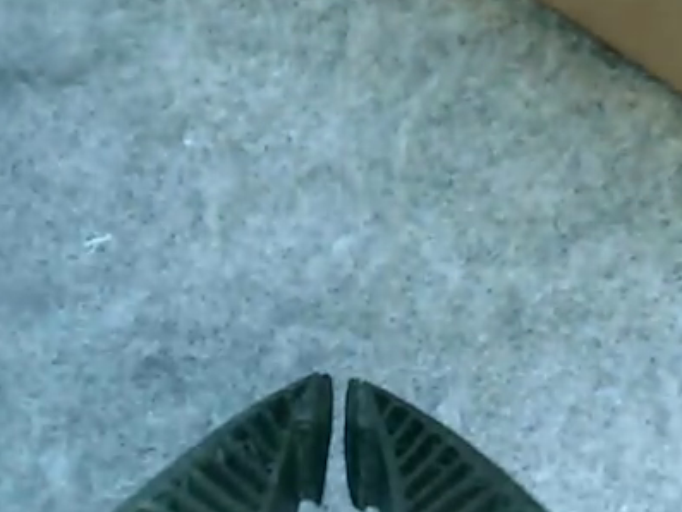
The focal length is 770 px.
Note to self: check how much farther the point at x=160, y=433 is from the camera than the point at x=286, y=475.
~1.6 inches
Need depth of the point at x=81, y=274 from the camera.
~6.1 inches
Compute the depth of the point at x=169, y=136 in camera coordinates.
~6.2 inches
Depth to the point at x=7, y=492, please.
~5.9 inches
